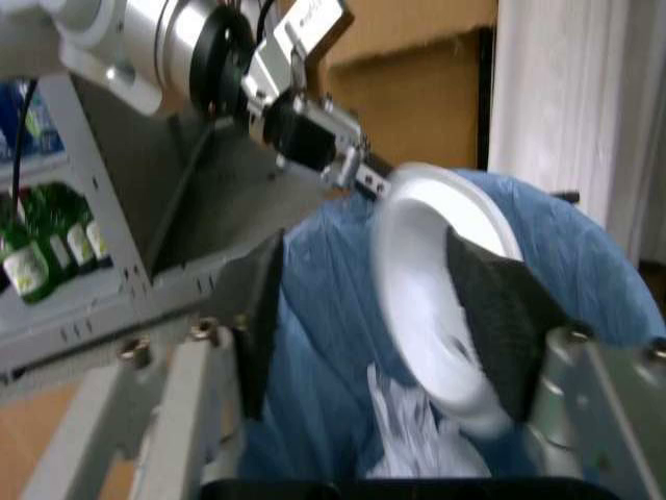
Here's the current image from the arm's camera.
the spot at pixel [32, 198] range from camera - 78.4 centimeters
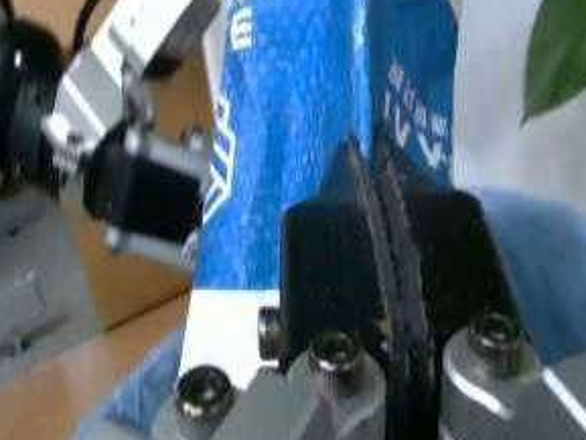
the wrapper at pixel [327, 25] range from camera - 13.7 centimeters
